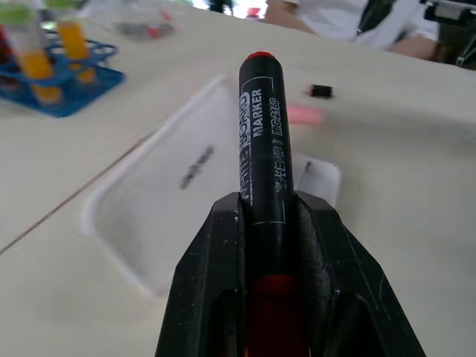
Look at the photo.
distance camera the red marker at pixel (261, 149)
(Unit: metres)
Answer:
I'd estimate 0.100 metres.
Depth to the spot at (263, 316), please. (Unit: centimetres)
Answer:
7.2 centimetres, roughly.
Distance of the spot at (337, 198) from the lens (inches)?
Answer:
Its depth is about 11.4 inches.
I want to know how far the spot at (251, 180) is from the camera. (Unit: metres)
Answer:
Depth: 0.095 metres.
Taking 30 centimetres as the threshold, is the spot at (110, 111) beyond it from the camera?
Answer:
yes
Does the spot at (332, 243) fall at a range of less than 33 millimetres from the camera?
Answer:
no
